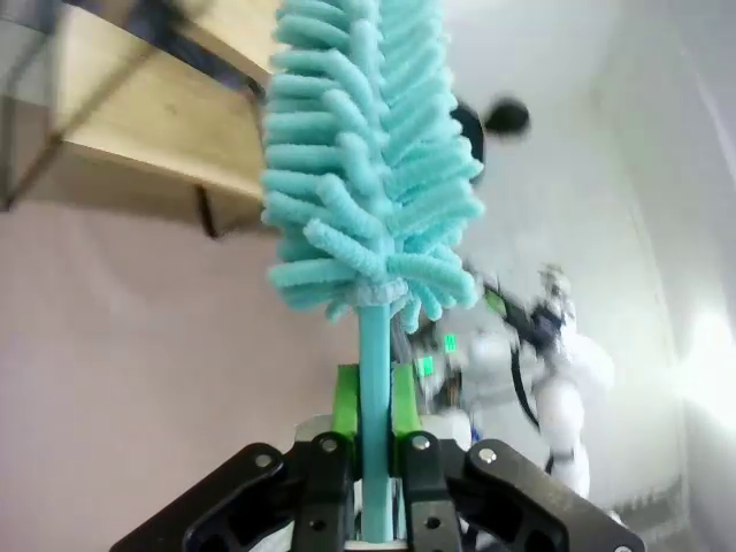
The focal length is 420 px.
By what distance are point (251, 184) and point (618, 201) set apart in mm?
3409

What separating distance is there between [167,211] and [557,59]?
3.229 meters

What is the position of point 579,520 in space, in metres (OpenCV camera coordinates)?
(0.048, 0.052, 0.073)

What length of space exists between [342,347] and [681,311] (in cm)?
295.1

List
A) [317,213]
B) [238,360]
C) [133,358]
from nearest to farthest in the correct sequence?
[317,213], [133,358], [238,360]

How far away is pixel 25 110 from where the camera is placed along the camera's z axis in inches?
17.11

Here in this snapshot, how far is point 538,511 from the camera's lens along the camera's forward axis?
0.259 ft

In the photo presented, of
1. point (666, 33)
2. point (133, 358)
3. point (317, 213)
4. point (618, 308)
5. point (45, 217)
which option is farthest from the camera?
point (618, 308)

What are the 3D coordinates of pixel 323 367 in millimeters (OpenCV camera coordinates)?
(-97, 226, 1127)

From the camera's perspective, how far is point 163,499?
475mm

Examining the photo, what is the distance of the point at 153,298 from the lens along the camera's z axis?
614 millimetres

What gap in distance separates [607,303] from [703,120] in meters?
1.695

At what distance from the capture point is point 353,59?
120mm

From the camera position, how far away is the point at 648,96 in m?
2.344

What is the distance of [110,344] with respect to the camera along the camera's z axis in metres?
0.500

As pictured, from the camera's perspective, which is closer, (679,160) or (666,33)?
(666,33)

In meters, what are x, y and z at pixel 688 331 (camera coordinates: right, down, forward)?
(2.608, 0.370, 2.567)

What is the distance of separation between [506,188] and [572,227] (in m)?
0.656

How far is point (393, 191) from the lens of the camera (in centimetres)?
12.3

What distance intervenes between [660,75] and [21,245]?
3.366 meters

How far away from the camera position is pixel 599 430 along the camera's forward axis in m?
2.905

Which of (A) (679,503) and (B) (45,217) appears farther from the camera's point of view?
(A) (679,503)

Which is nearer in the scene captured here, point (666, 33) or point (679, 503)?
point (666, 33)
